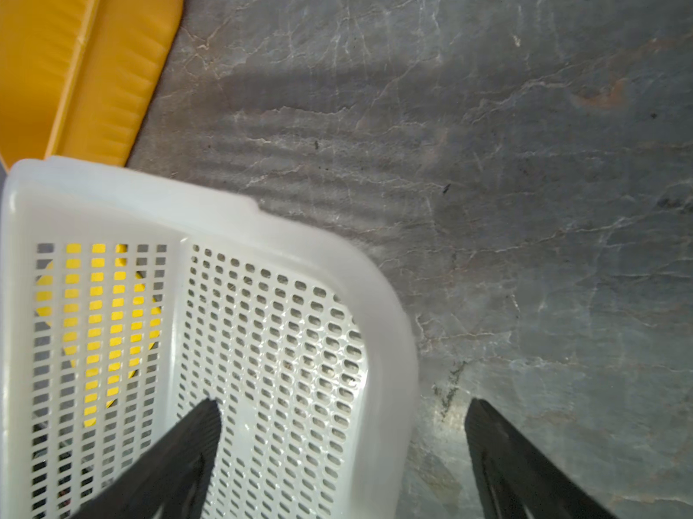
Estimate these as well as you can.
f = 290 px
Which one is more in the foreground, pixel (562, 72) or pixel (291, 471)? Pixel (562, 72)
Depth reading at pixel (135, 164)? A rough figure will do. 29 centimetres
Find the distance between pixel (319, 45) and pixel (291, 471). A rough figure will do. 27 centimetres
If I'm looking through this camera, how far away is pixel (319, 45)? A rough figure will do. 19 centimetres
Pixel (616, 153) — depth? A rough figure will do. 13 centimetres
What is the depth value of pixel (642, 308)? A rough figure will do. 13 centimetres
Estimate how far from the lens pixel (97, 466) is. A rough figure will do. 22 centimetres
